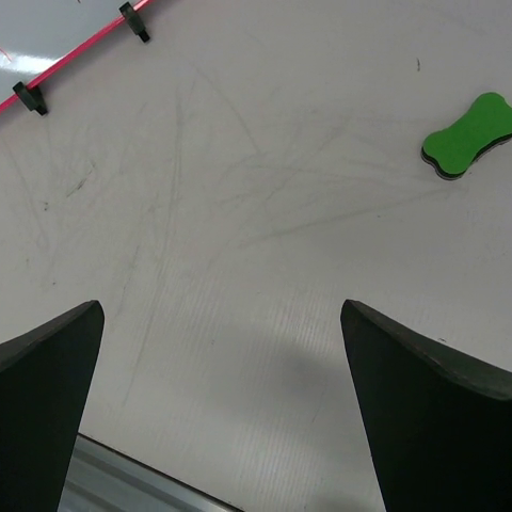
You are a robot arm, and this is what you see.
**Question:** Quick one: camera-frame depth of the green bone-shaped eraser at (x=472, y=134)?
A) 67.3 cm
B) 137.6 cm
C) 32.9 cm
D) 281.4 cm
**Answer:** C

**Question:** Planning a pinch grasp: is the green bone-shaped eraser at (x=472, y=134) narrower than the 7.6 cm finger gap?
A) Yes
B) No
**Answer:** A

